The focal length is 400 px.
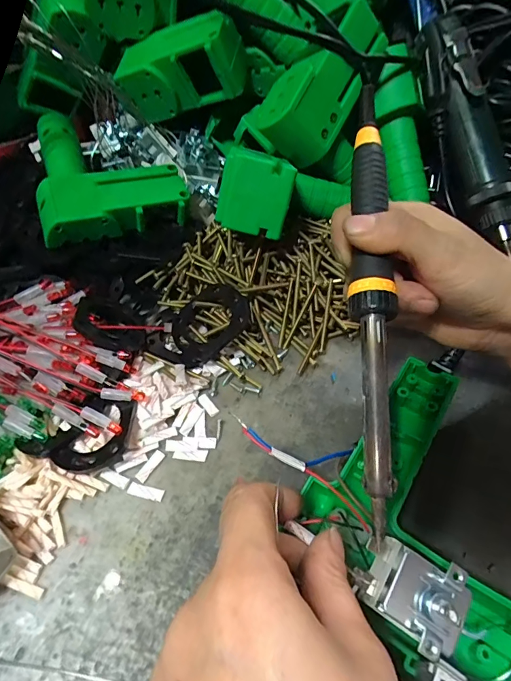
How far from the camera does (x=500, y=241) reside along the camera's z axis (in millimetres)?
364

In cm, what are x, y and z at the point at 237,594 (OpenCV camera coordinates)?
(-0.5, 7.3, 11.4)

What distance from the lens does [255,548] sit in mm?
127

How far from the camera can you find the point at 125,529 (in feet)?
0.735

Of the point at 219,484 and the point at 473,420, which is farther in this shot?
the point at 473,420

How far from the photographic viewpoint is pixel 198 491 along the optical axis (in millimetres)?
238

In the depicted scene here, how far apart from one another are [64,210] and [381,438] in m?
0.271

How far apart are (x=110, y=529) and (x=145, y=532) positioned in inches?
0.81

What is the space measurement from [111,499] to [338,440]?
0.143 meters

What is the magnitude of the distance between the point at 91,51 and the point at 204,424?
358 millimetres

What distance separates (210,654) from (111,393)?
17.4 cm

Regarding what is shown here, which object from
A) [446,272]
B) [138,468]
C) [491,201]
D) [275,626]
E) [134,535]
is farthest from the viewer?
[491,201]

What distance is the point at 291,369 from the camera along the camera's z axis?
0.294m

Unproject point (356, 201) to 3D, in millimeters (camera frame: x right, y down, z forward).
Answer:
(56, -77, 220)

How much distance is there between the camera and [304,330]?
12.36 inches

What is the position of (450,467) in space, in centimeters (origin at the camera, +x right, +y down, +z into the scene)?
(12.0, 7.8, 24.6)

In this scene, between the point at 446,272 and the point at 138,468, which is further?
the point at 138,468

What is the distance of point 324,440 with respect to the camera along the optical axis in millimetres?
257

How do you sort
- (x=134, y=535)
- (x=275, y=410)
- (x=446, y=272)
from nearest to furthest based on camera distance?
(x=446, y=272)
(x=134, y=535)
(x=275, y=410)

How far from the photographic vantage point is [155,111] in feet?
1.229

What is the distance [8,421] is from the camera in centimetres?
23.9

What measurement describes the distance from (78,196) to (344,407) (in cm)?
25.4

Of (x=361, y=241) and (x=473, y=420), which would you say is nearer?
(x=361, y=241)
